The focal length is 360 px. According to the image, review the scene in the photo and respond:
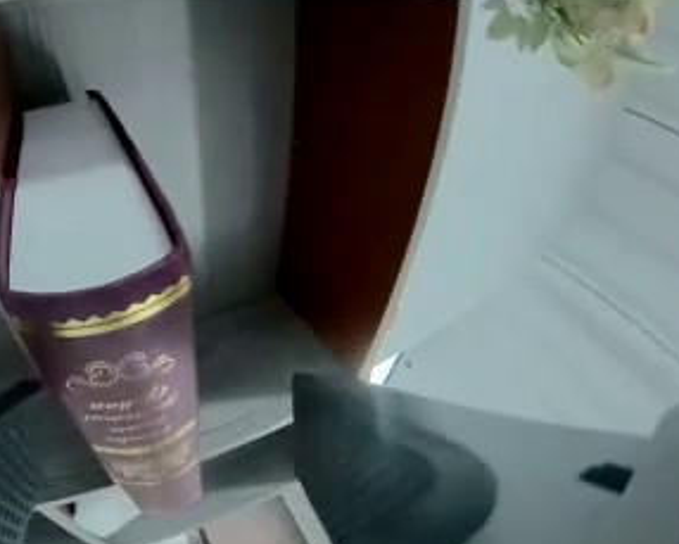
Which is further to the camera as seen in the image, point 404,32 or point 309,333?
point 309,333

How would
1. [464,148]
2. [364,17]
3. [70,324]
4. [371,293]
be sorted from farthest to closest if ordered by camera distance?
[464,148] > [371,293] > [364,17] > [70,324]

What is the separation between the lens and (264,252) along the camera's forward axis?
1.141 feet

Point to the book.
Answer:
(122, 362)

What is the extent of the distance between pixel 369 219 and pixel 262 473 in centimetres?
41.8

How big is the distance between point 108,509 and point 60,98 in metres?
0.368

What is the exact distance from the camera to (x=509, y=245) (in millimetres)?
952

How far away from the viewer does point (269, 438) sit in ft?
1.702

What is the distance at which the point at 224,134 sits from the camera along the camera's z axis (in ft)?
0.804

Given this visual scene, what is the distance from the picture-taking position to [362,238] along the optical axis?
268mm

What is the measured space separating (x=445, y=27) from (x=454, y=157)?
36.0 centimetres

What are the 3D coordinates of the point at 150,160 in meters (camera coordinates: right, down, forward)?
(-0.129, -0.078, 0.219)

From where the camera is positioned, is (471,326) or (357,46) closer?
(357,46)

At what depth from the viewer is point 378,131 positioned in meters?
0.221

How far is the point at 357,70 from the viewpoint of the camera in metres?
0.213

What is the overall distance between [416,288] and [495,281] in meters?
0.469

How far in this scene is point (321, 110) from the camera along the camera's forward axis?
249mm

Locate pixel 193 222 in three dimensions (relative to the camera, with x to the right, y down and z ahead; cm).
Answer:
(-11.6, -3.9, 27.4)
